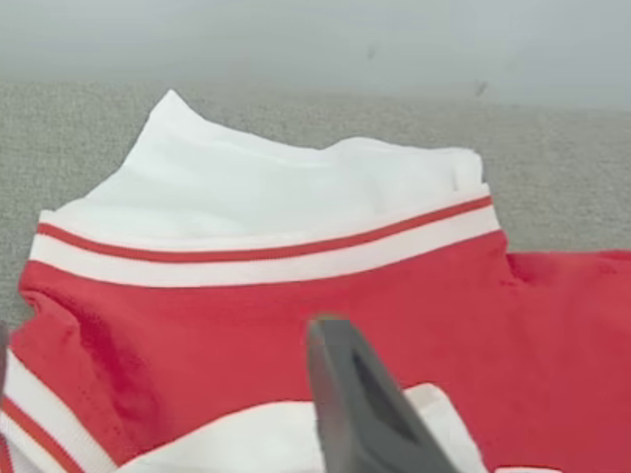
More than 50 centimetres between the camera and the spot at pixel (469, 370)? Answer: No
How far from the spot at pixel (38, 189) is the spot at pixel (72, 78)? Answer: 23.8 centimetres
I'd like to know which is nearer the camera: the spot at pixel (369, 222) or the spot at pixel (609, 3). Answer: The spot at pixel (369, 222)
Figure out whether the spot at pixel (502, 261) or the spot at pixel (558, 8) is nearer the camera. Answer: The spot at pixel (502, 261)
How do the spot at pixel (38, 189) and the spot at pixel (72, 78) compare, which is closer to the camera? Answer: The spot at pixel (38, 189)
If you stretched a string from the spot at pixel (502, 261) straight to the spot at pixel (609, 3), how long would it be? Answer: 33.3 centimetres
